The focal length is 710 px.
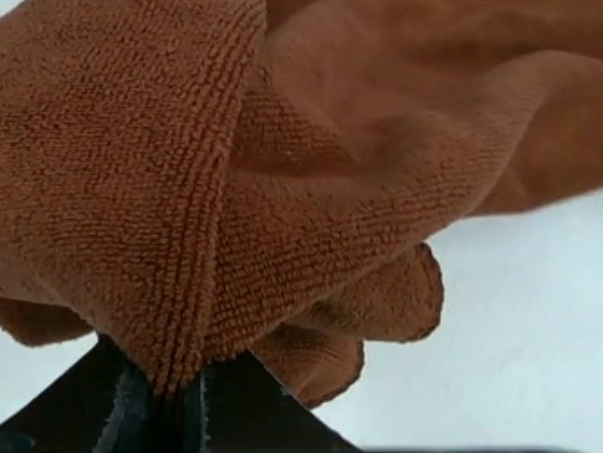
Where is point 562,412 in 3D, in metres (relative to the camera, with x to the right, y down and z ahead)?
(0.184, 0.131, 0.534)

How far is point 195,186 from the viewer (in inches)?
4.42

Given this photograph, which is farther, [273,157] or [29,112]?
[273,157]

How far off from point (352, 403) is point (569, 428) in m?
0.18

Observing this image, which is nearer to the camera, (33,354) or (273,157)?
(273,157)

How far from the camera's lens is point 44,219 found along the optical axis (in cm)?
11.3

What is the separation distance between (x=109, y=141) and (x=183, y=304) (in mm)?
32

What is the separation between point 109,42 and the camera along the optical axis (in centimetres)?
12.9

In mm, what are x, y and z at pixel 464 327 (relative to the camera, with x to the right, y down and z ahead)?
(110, 68, 502)

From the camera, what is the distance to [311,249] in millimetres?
123

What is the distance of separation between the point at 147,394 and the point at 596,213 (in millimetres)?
526

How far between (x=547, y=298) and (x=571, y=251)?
0.04 m

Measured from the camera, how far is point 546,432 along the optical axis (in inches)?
20.75

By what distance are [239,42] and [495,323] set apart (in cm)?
42.2

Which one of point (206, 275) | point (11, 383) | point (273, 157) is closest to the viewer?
point (206, 275)

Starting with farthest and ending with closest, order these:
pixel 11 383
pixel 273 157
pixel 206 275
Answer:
1. pixel 11 383
2. pixel 273 157
3. pixel 206 275

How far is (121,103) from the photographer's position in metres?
0.12

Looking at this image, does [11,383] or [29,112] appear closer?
[29,112]

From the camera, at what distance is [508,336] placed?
0.52 metres

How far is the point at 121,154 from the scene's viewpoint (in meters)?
0.12

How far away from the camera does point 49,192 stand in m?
0.11

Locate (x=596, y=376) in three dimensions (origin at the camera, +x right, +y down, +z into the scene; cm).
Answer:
(21.4, 10.9, 54.9)
